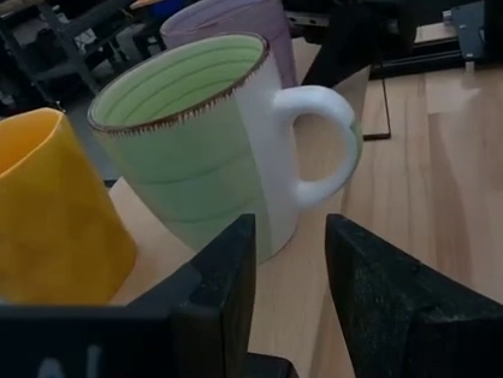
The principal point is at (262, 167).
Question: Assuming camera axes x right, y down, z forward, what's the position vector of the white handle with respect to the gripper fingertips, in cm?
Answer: [0.9, -4.7, 5.2]

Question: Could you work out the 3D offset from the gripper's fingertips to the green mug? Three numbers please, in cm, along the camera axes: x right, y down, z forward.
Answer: [-3.5, -3.8, 3.2]

